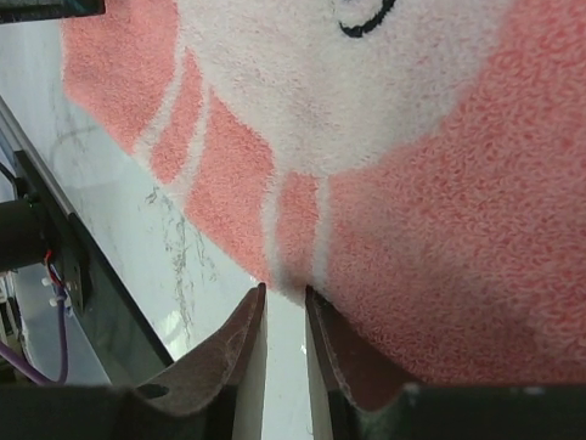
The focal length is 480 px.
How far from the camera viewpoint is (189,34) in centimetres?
17.8

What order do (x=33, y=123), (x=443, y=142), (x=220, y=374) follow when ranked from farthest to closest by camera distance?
(x=33, y=123)
(x=443, y=142)
(x=220, y=374)

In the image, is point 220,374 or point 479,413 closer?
point 479,413

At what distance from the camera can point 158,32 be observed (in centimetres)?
19.1

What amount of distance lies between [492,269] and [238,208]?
9.9cm

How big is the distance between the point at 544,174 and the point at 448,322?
0.039m

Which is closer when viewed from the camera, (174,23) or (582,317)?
(582,317)

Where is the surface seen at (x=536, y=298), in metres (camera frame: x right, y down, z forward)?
(0.047, 0.015, 0.091)

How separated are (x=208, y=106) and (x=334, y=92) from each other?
6.6cm

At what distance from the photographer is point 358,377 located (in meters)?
0.080

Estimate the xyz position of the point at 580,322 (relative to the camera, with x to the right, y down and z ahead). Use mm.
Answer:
(52, 19, 86)

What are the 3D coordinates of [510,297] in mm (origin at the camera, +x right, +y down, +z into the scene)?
(44, 16, 96)

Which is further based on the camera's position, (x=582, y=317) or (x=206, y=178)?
(x=206, y=178)

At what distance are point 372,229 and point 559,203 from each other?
48mm

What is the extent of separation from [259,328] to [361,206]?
45 mm

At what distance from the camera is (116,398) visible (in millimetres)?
33

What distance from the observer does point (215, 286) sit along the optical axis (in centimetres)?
22.2

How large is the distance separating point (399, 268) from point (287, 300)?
0.065 meters

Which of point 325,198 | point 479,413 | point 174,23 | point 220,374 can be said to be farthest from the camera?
point 174,23

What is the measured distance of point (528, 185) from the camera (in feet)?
0.313

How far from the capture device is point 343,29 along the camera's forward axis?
0.124 meters

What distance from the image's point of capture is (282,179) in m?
0.157

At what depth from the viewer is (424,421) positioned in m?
0.032
